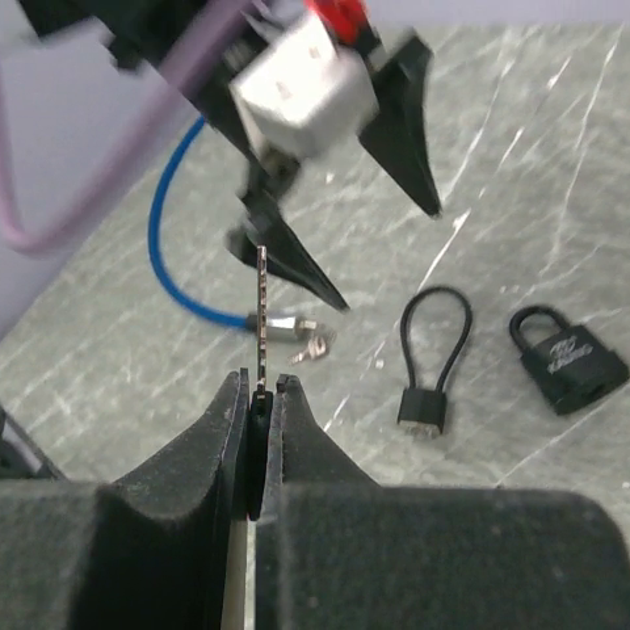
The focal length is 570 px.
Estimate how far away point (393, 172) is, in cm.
38.0
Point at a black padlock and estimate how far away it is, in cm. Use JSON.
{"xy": [576, 370], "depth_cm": 39.5}
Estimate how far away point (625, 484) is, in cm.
36.8
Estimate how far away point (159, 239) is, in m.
0.741
